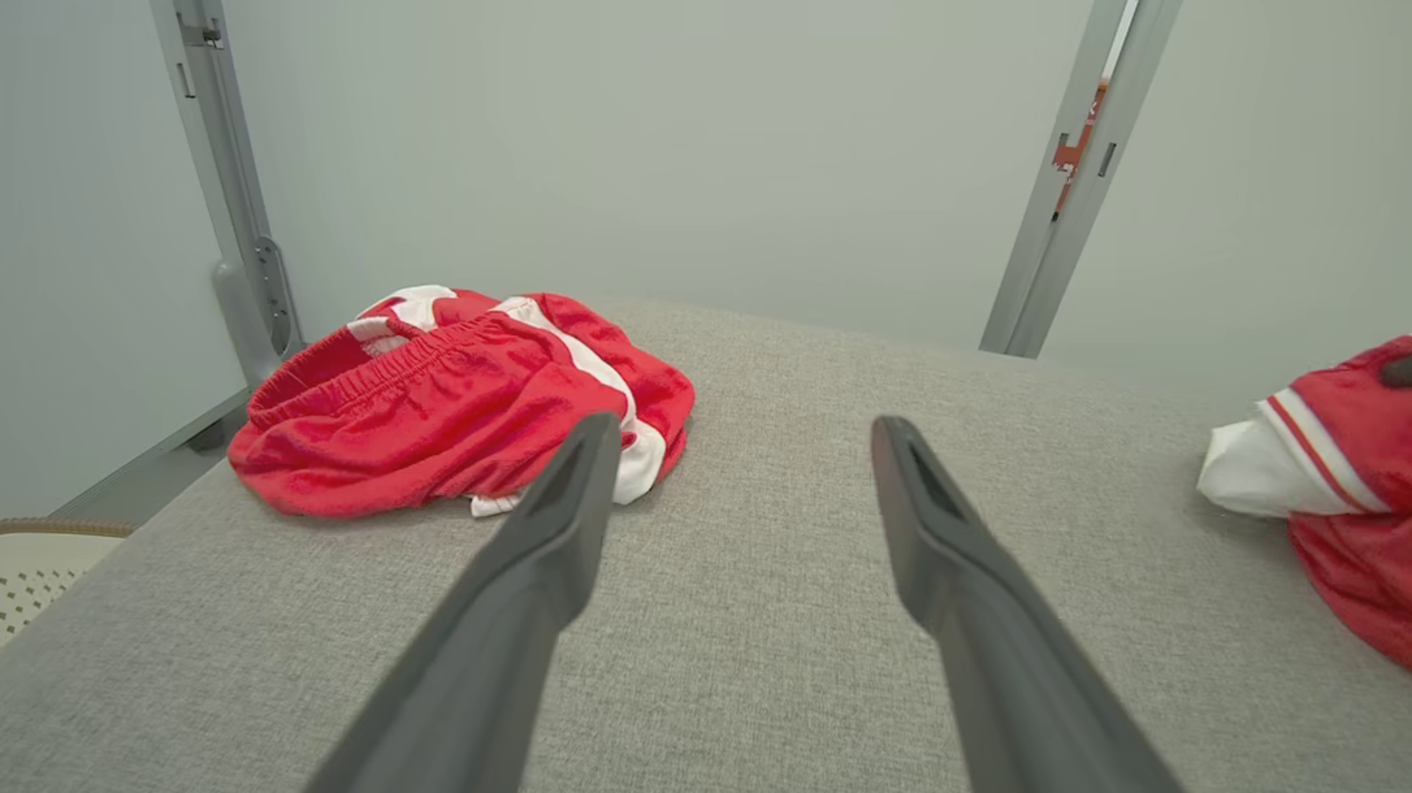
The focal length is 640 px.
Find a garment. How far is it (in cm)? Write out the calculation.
Position in the image: (421, 410)
Endpoints: (249, 403), (693, 398)
Apparent span = sqrt((693 - 249)^2 + (403 - 398)^2) = 444 px
True span ≈ 21.1 cm
Distance from the camera = focal length * true span / apparent span = 640 * 21.1 / 444 = 30.4 cm
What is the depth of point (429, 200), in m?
0.80
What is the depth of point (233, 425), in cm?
83.1
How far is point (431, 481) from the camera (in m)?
0.27
